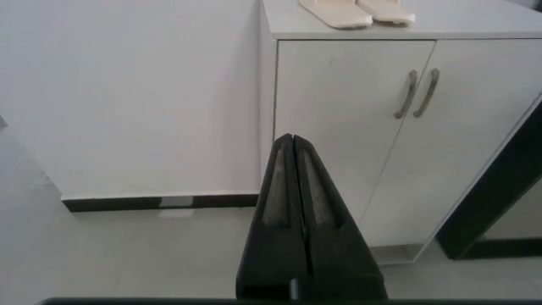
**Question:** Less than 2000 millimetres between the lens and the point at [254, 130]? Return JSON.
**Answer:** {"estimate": true}

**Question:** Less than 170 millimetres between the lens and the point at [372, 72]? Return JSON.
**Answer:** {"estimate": false}

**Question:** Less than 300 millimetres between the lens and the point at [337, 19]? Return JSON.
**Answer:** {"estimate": false}

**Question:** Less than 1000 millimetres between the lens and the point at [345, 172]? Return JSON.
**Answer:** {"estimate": true}

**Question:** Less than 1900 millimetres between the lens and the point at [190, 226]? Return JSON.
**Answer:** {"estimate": true}

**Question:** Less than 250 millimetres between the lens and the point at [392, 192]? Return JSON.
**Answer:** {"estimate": false}

